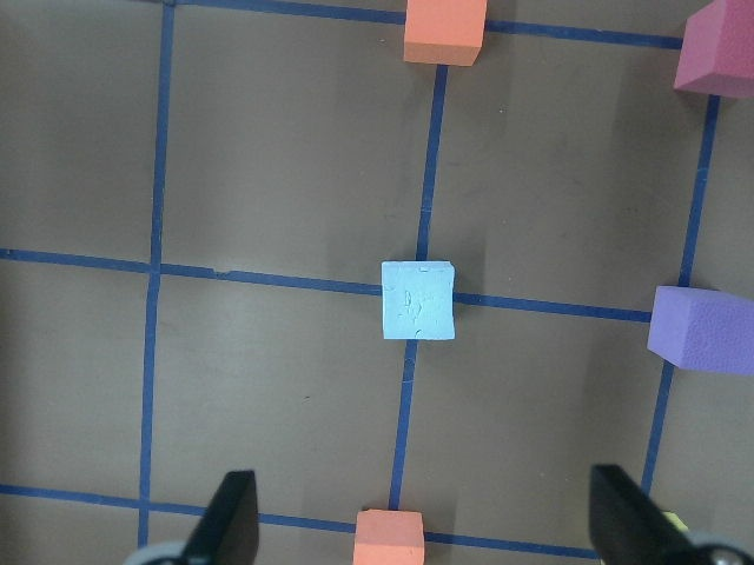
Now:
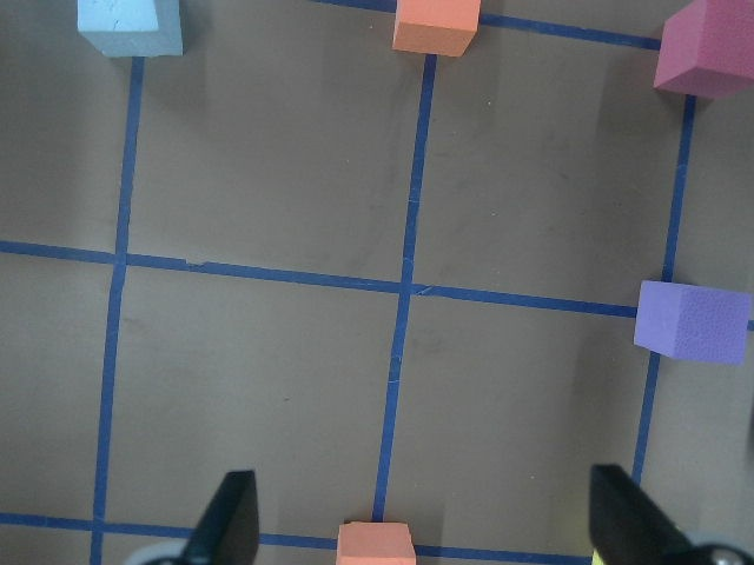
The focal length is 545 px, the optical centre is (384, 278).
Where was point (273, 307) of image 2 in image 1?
[294, 312]
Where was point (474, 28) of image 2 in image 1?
[479, 44]
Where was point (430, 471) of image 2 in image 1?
[443, 465]
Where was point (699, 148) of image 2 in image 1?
[721, 151]
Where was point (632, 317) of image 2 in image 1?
[646, 322]
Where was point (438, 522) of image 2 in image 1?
[451, 512]
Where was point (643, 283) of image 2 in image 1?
[658, 288]
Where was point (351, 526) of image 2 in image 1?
[368, 514]
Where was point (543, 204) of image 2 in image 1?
[556, 211]
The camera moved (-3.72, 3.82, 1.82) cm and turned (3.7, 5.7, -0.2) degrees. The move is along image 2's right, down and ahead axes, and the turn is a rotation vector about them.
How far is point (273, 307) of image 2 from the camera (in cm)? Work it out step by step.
In image 1: (294, 312)
Lens distortion: small
Without the rotation = (294, 312) rotated by (-3.7, -5.7, 0.2) degrees = (236, 348)
Shift in y = 348 − 307 = 41 px
Pixels from centre = 348 − 278 = 70 px
Depth = (focal length × move down − pixels from centre × move ahead) ÷ shift = (545 × 3.82 − 70 × 1.82) ÷ 41 = (2081.9 − 127.4) ÷ 41 = 1954.5 ÷ 41 = 47.7 cm
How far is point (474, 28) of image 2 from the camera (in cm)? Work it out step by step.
In image 1: (479, 44)
Lens distortion: small
Without the rotation = (479, 44) rotated by (-3.7, -5.7, 0.2) degrees = (423, 87)
Shift in y = 87 − 28 = 59 px
Pixels from centre = 87 − 278 = -191 px
Depth = (focal length × move down − pixels from centre × move ahead) ÷ shift = (545 × 3.82 − (-191) × 1.82) ÷ 59 = (2081.9 − (-347.62)) ÷ 59 = 2429.52 ÷ 59 = 41.2 cm
